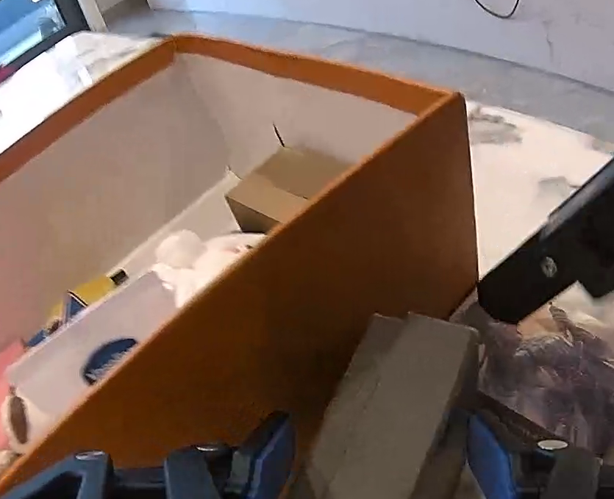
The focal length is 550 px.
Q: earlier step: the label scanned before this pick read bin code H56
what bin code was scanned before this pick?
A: H56
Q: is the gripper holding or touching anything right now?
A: it looks like it has a carton between its fingers, just outside the bin.
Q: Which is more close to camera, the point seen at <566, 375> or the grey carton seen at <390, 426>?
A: the grey carton
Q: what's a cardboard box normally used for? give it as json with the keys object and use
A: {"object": "cardboard box", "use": "packing, storing or shipping things"}
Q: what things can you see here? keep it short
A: an open orange bin, cardboard boxes, a white box with a blue oval, a pale plush-looking item, some clear plastic and black gripper parts
